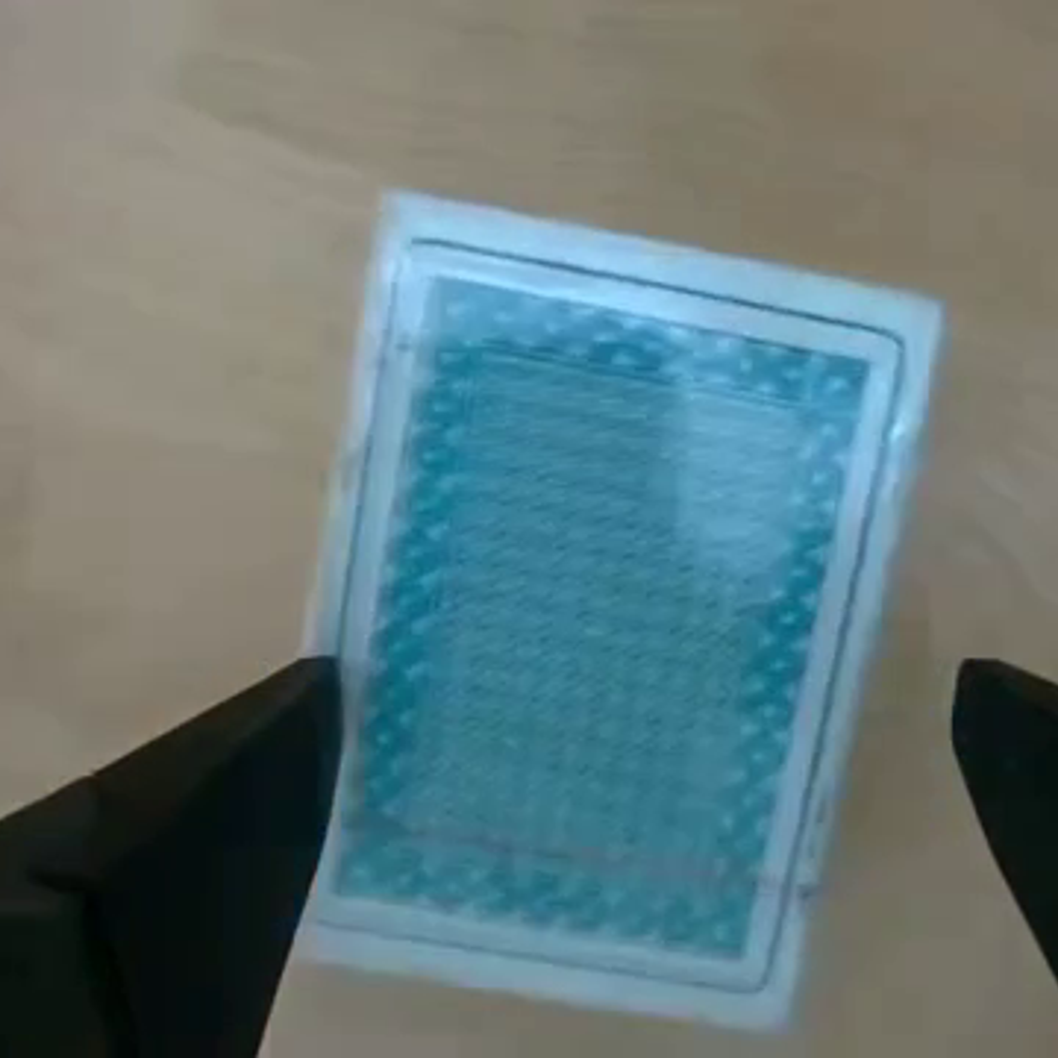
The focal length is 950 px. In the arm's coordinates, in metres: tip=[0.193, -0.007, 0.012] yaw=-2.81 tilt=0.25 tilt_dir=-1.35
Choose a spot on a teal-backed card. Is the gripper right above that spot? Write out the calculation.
Teal-backed card: at (627, 589)
Going straight down, the gripper lands at: (643, 682)
Error right in the picture: about -0.001 m
Error up in the picture: about 0.011 m
Picture right, in the arm's axes = (cos(yaw), sin(yaw)) = (cos(-2.81), sin(-2.81)) = (-0.946, -0.326)
Picture up, in the arm's axes = (-sin(yaw), cos(yaw)) = (0.326, -0.946)
Move = error right * picture right + error up * picture up = -0.001 * (-0.946, -0.326) + 0.011 * (0.326, -0.946) = (0.005, -0.010) m
Target = tip + move = (0.193, -0.007) + (0.005, -0.010) = (0.198, -0.017) m
Length of the move = sqrt(0.005^2 + (-0.010)^2) = 0.011 m
Lined up (within 0.02 m)? 0.011 < 0.02, so yes
